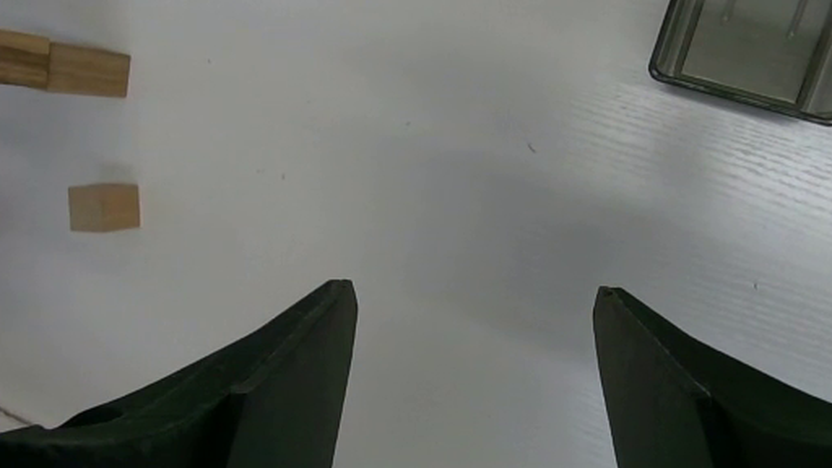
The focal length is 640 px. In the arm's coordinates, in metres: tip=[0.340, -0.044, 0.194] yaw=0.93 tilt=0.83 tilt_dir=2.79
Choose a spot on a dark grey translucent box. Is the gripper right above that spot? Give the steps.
Dark grey translucent box: at (771, 23)
Where the gripper would land: (586, 222)
Error right in the image ≈ 0.091 m
Error up in the image ≈ 0.100 m
Image right, in the arm's axes = (cos(yaw), sin(yaw)) = (cos(0.93), sin(0.93)) = (0.598, 0.802)
Image up, in the arm's axes = (-sin(yaw), cos(yaw)) = (-0.802, 0.598)
Move = error right × image right + error up × image up = 0.091 × (0.598, 0.802) + 0.100 × (-0.802, 0.598) = (-0.026, 0.133) m
New position = tip + move = (0.340, -0.044) + (-0.026, 0.133) = (0.314, 0.089) m
Distance to move = √((-0.026)² + 0.133²) = 0.136 m
Lined up (within 0.02 m)? 0.136 ≥ 0.02, so no
